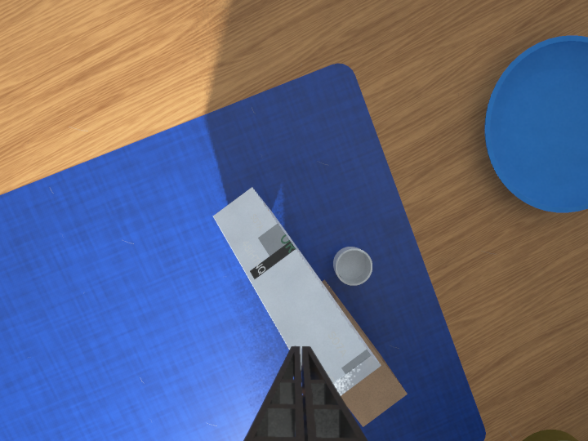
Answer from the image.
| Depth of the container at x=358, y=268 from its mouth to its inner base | 1.5 cm |
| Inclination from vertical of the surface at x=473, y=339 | 90° |
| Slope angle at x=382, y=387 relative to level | 0° |
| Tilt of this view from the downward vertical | 7° |
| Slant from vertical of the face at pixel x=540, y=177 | 90° |
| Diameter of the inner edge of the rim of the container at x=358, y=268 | 3.2 cm |
